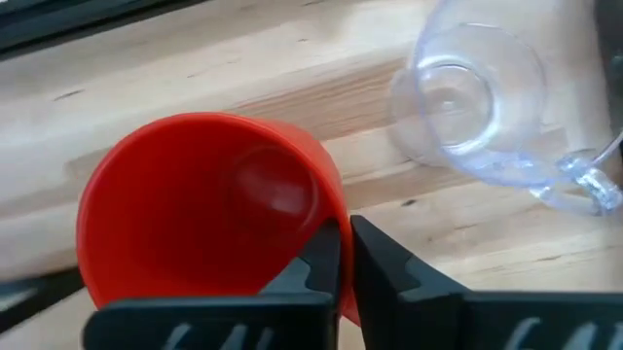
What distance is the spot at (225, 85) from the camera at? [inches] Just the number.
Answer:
7.4
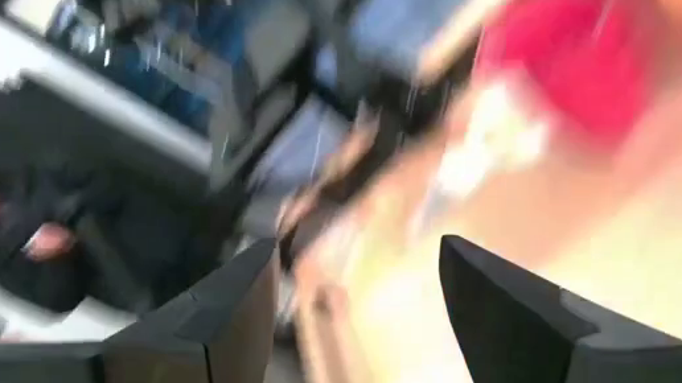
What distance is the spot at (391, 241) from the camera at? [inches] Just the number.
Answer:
25.6
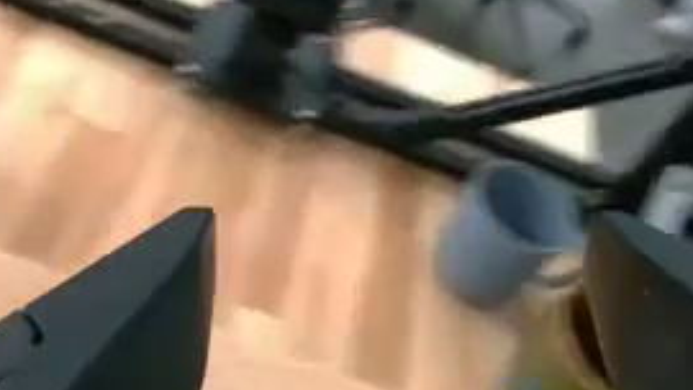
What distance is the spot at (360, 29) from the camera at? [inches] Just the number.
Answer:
32.0
